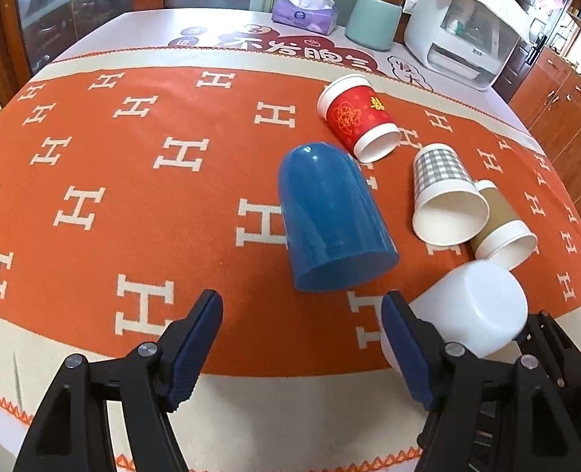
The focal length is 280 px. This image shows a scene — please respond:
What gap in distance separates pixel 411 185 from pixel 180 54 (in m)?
0.405

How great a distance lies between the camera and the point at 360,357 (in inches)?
7.38

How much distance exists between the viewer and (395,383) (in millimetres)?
179

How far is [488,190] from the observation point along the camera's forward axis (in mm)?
233

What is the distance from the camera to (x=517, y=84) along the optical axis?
1861 millimetres

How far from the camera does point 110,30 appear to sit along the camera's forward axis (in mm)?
408

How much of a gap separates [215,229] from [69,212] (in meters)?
0.147

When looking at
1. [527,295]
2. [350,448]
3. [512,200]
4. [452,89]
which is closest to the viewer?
[350,448]

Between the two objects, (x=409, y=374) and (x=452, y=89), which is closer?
(x=409, y=374)

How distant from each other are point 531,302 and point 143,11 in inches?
40.87

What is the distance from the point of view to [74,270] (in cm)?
17.5

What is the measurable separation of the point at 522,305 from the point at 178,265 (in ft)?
0.782

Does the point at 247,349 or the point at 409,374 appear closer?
the point at 409,374

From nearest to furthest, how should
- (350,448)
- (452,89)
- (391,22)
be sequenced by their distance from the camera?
(350,448) → (391,22) → (452,89)

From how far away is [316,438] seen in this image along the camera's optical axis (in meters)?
0.152

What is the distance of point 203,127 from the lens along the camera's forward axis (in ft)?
0.907

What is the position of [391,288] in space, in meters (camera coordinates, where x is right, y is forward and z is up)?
(0.084, 0.221, -0.045)

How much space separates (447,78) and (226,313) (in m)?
0.712

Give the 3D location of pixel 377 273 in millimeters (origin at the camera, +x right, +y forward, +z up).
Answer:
(65, 199, -28)

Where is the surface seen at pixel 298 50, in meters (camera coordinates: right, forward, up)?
(0.011, 0.429, 0.341)

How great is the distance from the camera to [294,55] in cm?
40.6

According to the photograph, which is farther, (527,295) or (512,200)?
(512,200)

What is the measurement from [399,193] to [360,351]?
173 mm
